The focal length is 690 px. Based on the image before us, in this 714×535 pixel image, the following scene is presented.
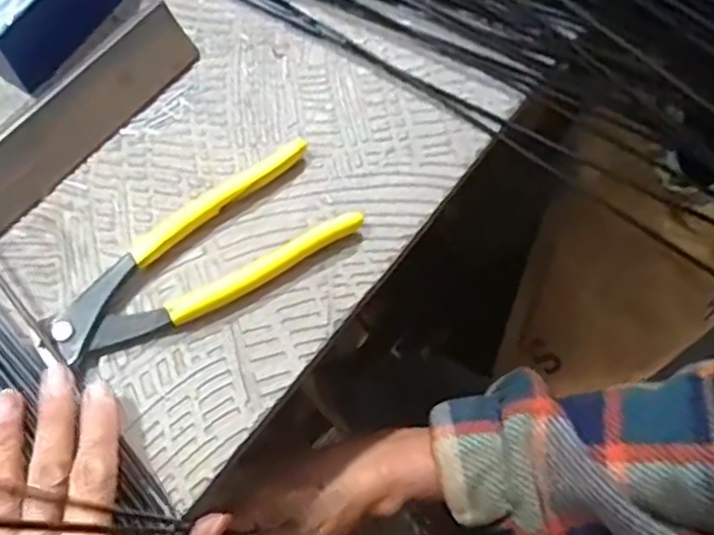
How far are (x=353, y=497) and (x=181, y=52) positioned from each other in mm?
264

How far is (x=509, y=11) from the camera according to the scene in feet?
1.312

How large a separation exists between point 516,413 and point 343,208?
0.469 ft

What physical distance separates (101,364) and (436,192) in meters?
0.188

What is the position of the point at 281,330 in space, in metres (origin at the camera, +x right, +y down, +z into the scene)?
(-0.037, 0.030, 0.328)

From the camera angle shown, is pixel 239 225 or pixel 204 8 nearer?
pixel 239 225

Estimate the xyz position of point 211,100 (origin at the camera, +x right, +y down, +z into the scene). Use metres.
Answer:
(-0.082, -0.092, 0.378)

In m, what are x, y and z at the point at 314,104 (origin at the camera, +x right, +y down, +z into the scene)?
(-0.025, -0.089, 0.381)

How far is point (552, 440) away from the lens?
364 mm

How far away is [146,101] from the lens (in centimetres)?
37.3

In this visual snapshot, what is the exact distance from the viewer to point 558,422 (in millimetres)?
368

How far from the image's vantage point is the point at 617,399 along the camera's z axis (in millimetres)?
382

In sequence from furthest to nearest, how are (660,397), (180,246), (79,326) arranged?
(660,397)
(180,246)
(79,326)

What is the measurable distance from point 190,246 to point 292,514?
15.3 cm

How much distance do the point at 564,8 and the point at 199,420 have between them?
29.1 cm

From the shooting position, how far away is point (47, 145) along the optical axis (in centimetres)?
34.7

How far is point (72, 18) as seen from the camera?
1.241 ft

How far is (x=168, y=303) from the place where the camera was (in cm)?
32.8

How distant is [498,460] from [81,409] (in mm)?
214

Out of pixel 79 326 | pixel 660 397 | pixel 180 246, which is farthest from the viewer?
pixel 660 397

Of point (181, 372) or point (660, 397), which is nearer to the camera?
point (181, 372)

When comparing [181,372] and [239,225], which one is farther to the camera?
[239,225]

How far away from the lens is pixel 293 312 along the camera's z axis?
1.088ft
